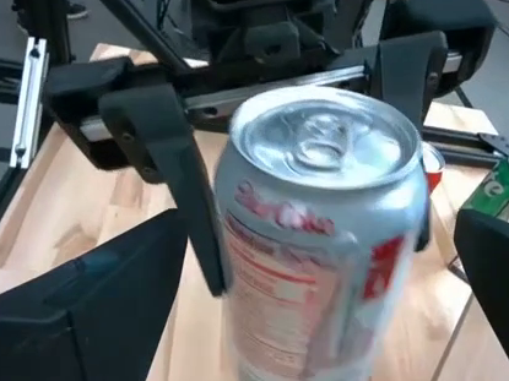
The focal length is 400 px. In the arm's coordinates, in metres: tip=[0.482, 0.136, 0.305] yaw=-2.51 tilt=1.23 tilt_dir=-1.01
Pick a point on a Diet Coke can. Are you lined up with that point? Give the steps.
Diet Coke can: at (321, 183)
Spot straight below the gripper: (332, 228)
Offset right in the image ≈ -0.007 m
Offset up in the image ≈ -0.001 m
Image right, in the arm's axes = (cos(yaw), sin(yaw)) = (cos(-2.51), sin(-2.51)) = (-0.807, -0.590)
Image up, in the arm's axes = (-sin(yaw), cos(yaw)) = (0.590, -0.807)
Move = offset right · image right + offset up · image up = -0.007 · (-0.807, -0.590) + (-0.001) · (0.590, -0.807) = (0.005, 0.005) m
New position = tip + move = (0.482, 0.136) + (0.005, 0.005) = (0.487, 0.141) m
Distance to move = √(0.005² + 0.005²) = 0.007 m
Lined up (within 0.02 m)? 0.007 < 0.02, so yes
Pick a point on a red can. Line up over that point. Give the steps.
Red can: at (433, 158)
Spot straight below the gripper: (332, 228)
Offset right in the image ≈ 0.193 m
Offset up in the image ≈ 0.286 m
Image right, in the arm's axes = (cos(yaw), sin(yaw)) = (cos(-2.51), sin(-2.51)) = (-0.807, -0.590)
Image up, in the arm's axes = (-sin(yaw), cos(yaw)) = (0.590, -0.807)
Move = offset right · image right + offset up · image up = 0.193 · (-0.807, -0.590) + 0.286 · (0.590, -0.807) = (0.013, -0.345) m
New position = tip + move = (0.482, 0.136) + (0.013, -0.345) = (0.495, -0.209) m
Distance to move = √(0.013² + (-0.345)²) = 0.345 m
Lined up before moving (within 0.02 m)? 0.345 ≥ 0.02, so no
